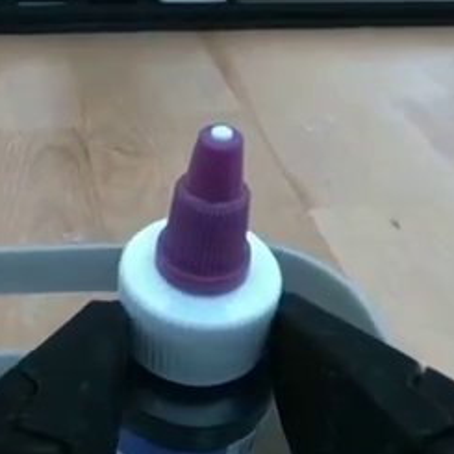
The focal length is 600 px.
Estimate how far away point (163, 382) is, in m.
0.10
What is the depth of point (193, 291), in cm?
9.2
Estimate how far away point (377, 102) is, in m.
0.36
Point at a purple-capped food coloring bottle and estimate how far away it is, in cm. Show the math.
Position in the image: (197, 277)
Edge pixels: (132, 331), (266, 338)
Size in pixels = sqrt((266 - 132)^2 + (338 - 331)^2) = 134 px
True size ≈ 2.1 cm
Depth = focal length * true size / size in pixels = 600 * 2.1 / 134 = 9.4 cm
